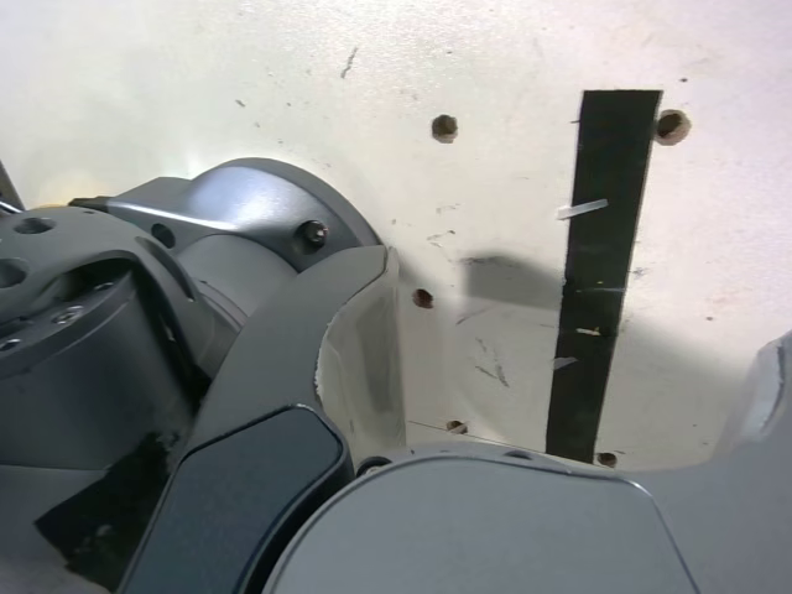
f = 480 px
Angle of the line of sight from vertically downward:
39°
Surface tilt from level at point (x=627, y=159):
0°
